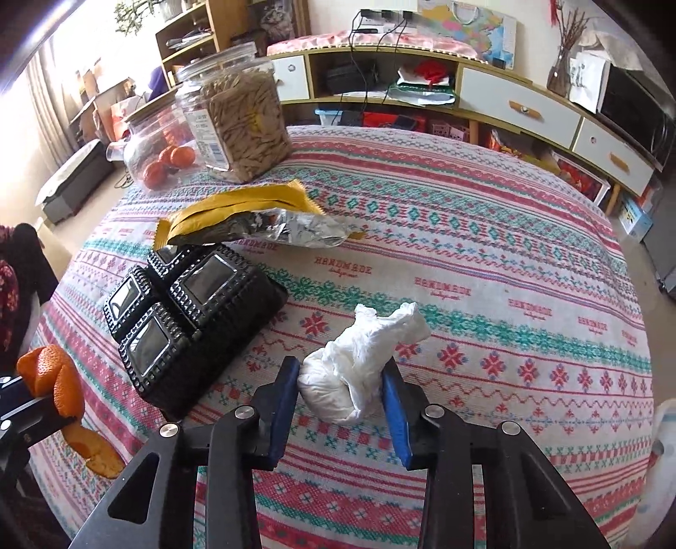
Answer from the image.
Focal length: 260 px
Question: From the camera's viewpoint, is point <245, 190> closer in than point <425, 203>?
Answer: yes

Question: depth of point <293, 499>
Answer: 10.2 cm

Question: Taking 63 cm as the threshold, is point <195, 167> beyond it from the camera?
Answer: no

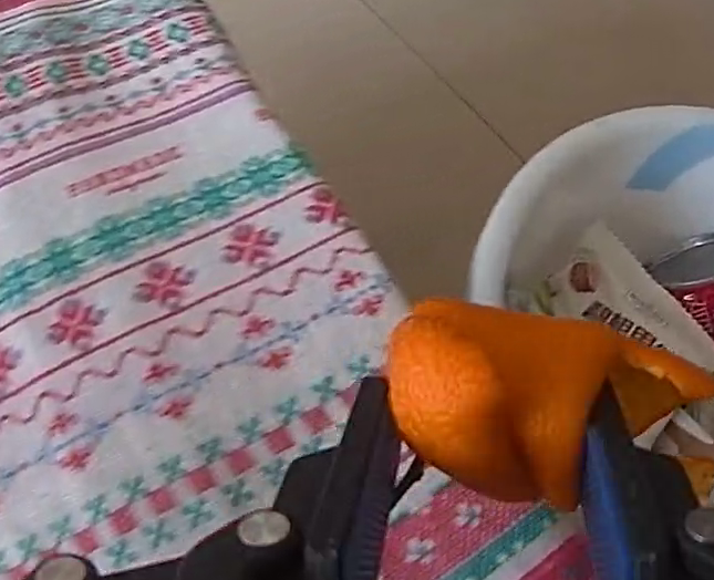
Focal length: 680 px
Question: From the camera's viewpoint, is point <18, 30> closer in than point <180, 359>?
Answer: no

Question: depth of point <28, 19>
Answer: 25.8 cm

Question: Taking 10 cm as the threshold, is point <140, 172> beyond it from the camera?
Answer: yes

